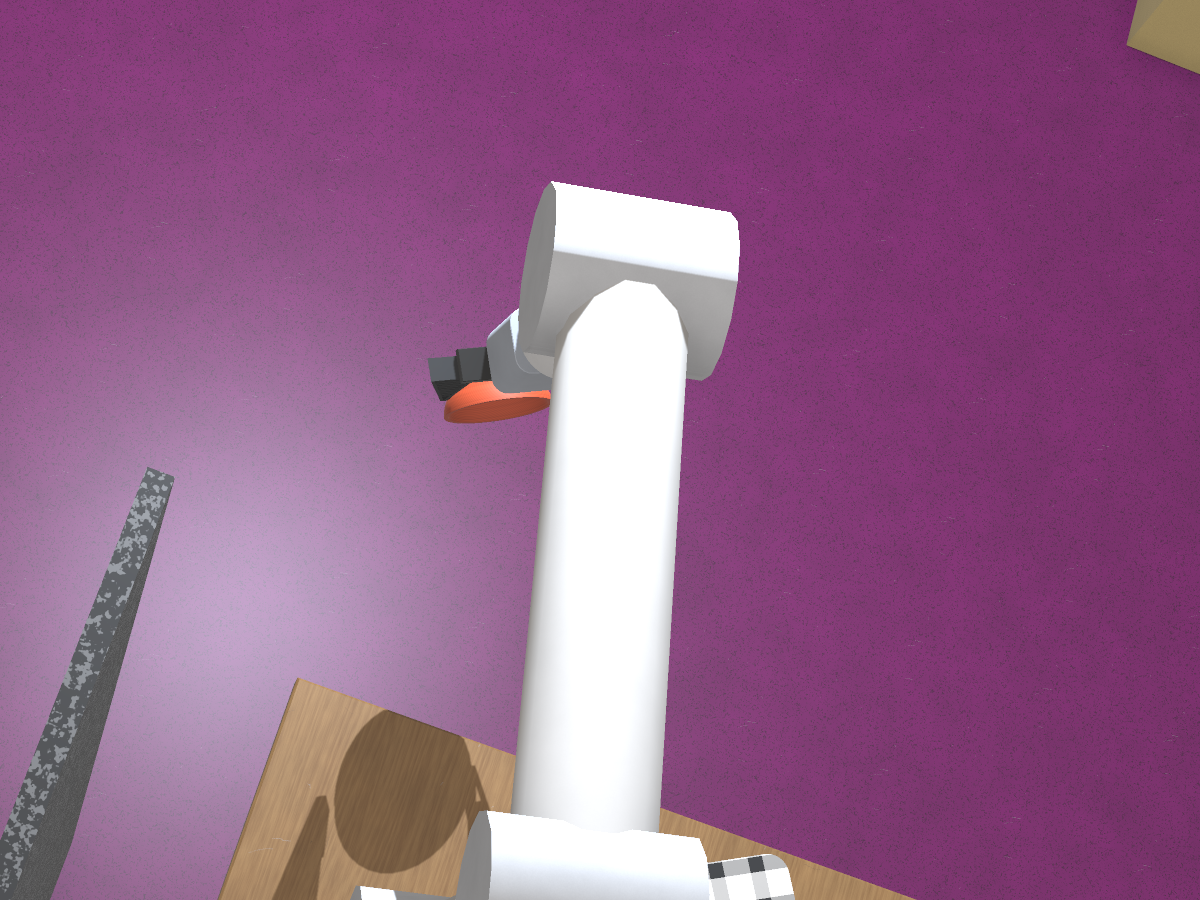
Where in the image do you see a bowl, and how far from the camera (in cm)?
(492, 404), 214.1 cm

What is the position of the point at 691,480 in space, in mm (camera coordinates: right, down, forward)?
(103, 34, 3253)

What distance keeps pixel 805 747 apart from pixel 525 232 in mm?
674

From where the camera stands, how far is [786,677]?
10.481 ft

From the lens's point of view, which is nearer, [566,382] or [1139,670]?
[566,382]

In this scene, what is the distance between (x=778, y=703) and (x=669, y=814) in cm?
93.3

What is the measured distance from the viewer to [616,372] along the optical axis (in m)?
1.727

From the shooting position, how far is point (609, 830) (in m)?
1.536

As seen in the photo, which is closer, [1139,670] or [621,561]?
[621,561]

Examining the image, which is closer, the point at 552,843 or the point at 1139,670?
the point at 552,843

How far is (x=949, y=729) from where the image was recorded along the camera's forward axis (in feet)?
10.558

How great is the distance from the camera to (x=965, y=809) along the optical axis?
3188mm

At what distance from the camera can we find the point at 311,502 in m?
3.138

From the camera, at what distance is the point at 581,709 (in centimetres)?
158.1

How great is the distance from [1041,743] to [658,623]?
1684 mm

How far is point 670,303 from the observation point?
5.831 feet

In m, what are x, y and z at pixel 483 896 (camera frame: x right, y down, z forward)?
(-0.061, 0.233, 1.500)

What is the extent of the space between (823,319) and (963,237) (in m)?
0.219
